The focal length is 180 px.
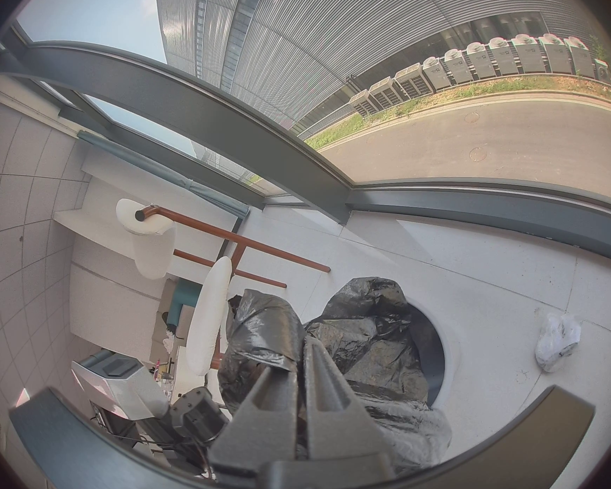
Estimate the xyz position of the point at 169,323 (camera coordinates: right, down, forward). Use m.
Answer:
(-2.352, 1.374, 2.562)

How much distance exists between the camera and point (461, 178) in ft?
1.261

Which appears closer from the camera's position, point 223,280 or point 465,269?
point 465,269

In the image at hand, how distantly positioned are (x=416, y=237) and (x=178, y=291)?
10.712 feet

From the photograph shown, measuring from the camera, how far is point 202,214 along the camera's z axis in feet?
8.461

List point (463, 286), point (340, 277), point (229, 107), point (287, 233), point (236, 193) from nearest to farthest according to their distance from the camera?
1. point (463, 286)
2. point (229, 107)
3. point (340, 277)
4. point (287, 233)
5. point (236, 193)

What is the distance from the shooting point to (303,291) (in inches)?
34.32

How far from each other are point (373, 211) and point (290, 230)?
68.2 cm

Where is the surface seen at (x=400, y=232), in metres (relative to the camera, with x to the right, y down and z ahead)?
(0.314, -0.040, 0.564)

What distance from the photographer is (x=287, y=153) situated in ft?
2.018

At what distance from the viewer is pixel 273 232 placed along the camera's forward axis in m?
1.537

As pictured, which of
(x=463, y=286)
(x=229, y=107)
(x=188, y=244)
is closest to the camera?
(x=463, y=286)

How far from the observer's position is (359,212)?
0.762m

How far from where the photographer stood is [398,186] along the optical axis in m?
0.566

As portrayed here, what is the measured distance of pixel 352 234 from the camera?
75.2 centimetres

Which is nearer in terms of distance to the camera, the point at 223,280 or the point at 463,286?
the point at 463,286

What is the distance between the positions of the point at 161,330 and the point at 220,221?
251.4cm

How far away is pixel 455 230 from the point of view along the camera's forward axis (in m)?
0.416

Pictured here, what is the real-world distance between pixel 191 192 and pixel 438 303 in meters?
3.008

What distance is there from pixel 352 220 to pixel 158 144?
206.1cm

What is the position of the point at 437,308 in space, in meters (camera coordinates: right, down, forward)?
(0.333, 0.161, 0.388)

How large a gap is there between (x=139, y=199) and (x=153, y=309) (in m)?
2.159

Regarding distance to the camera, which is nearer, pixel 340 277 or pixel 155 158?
pixel 340 277
